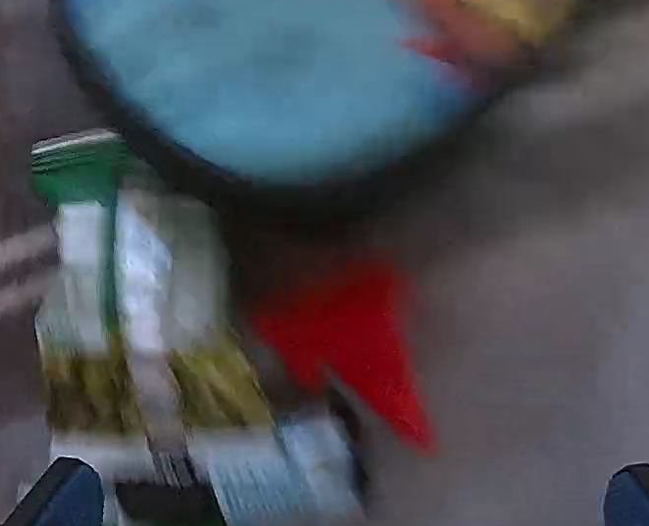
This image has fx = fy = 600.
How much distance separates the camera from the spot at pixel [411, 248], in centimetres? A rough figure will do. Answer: I'd estimate 15 cm.
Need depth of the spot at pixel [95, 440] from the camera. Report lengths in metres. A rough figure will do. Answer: Around 0.14 m.
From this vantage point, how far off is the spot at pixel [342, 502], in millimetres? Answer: Its depth is about 137 mm.
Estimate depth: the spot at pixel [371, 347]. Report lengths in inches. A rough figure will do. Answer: About 6 in from the camera.
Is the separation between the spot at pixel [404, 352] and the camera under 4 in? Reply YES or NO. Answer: NO
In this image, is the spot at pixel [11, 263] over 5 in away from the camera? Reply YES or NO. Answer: YES
